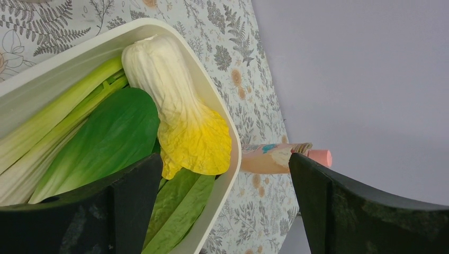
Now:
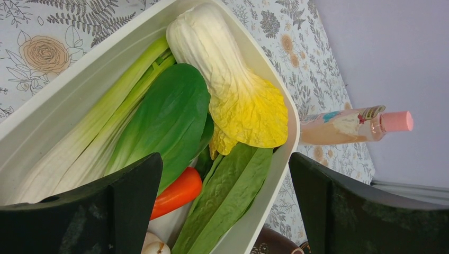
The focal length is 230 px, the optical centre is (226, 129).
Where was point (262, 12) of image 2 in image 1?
[217, 46]
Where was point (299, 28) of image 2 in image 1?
[248, 65]
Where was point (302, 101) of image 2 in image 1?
[245, 131]
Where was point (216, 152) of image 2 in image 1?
hidden
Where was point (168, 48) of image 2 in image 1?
[121, 69]
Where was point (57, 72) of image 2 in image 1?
out of view
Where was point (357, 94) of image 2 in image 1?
[293, 128]
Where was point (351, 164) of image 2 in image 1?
[284, 192]
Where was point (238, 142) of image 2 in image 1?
[182, 168]
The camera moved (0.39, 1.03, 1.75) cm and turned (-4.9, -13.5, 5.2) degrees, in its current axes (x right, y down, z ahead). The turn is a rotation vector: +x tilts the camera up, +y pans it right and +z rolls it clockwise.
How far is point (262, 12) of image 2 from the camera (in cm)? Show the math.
Match in image 1: (217, 46)
Lens distortion: small
Corrected for the turn = (217, 46) rotated by (4.9, 13.5, -5.2) degrees = (263, 20)
Parallax in y = 20 - 12 = 8 px, too small to triangulate
Depth by eye ≈ 45.8 cm
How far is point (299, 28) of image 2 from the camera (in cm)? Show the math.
Match in image 1: (248, 65)
Lens distortion: small
Corrected for the turn = (248, 65) rotated by (4.9, 13.5, -5.2) degrees = (299, 35)
Parallax in y = 35 - 28 = 7 px, too small to triangulate
Depth by eye ≈ 53.2 cm
